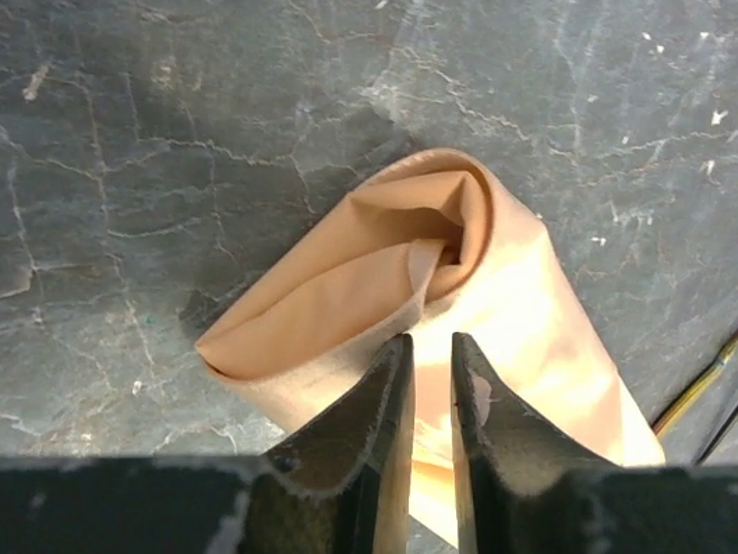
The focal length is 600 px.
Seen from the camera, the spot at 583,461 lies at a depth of seven centimetres.
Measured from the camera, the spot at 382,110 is fifteen centimetres away.
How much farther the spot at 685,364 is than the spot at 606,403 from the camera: thirteen centimetres.
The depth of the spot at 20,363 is thirteen centimetres.
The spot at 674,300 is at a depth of thirty centimetres.
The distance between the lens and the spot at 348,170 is fifteen centimetres.
